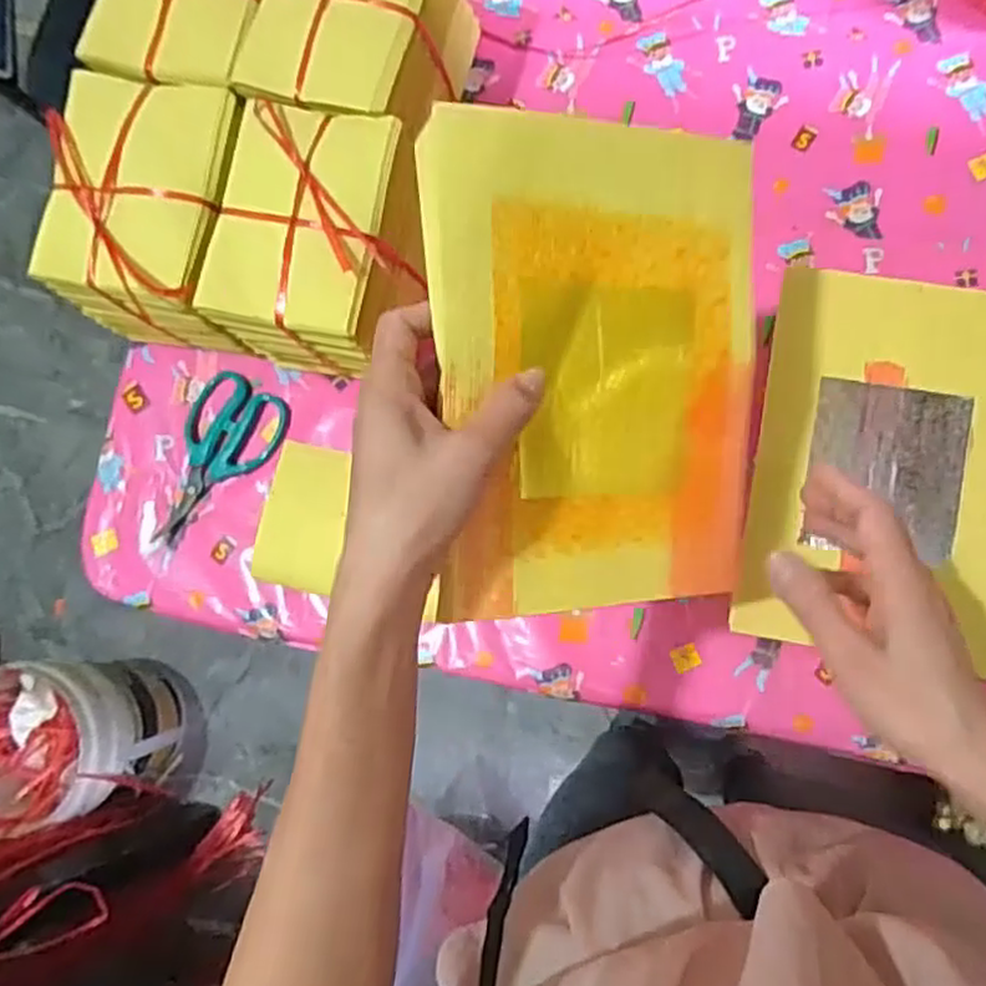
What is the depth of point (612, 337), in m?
0.369
